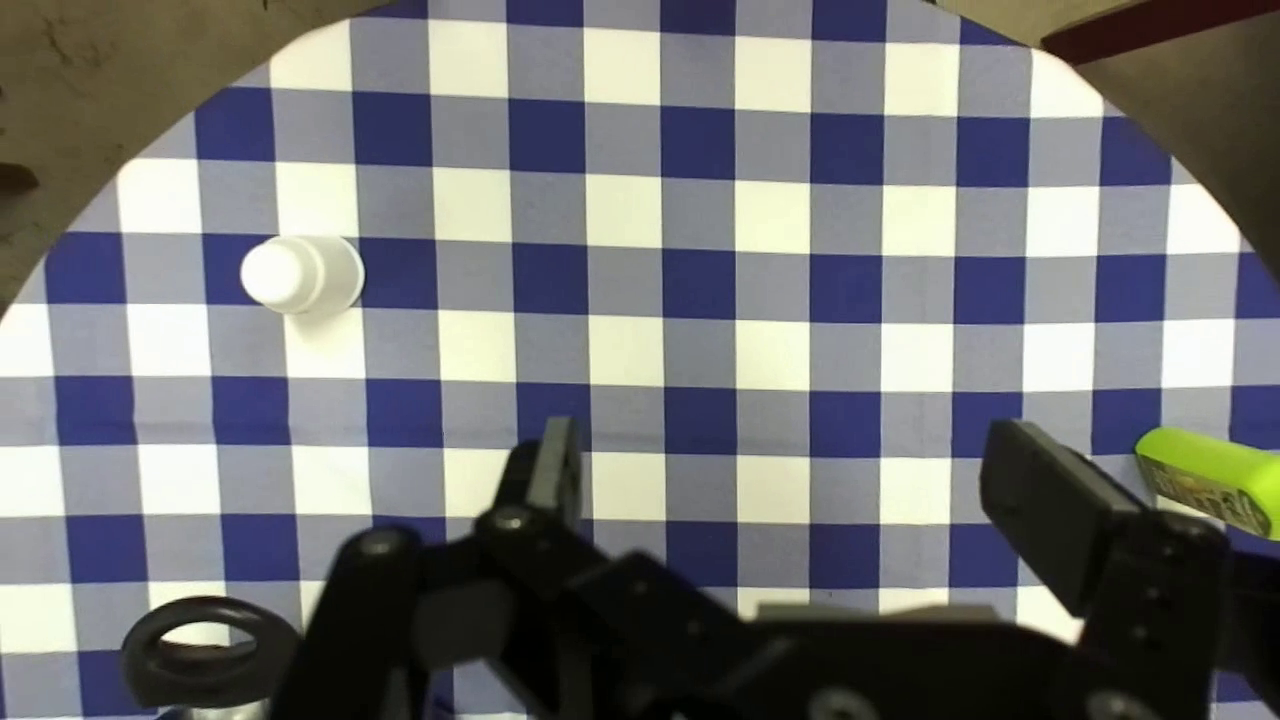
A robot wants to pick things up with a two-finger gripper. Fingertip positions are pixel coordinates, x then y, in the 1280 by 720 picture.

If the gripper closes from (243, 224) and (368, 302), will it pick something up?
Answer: Yes

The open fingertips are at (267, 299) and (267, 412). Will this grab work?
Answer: No

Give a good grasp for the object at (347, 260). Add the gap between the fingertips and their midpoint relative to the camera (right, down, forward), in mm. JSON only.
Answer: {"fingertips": [[304, 333], [308, 218]], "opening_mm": 58, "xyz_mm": [-170, -43, 375]}

